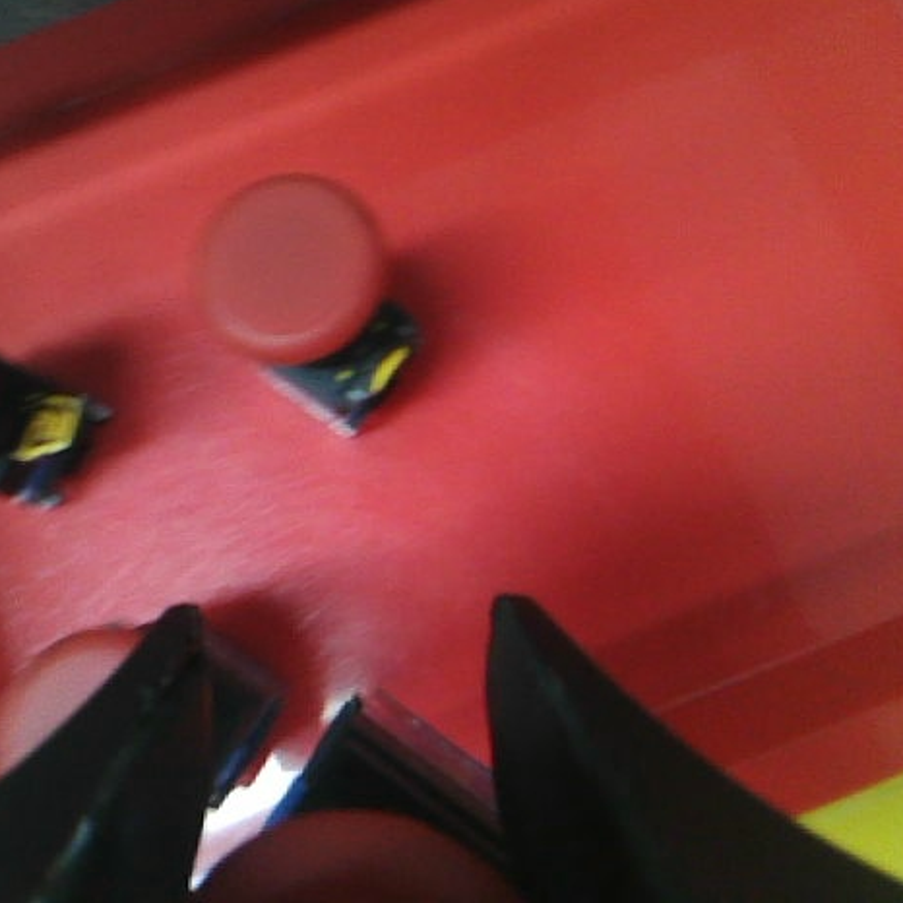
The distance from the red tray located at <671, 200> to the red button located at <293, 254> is 124 mm.
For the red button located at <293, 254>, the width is 37 mm.
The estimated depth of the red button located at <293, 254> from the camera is 186 mm.
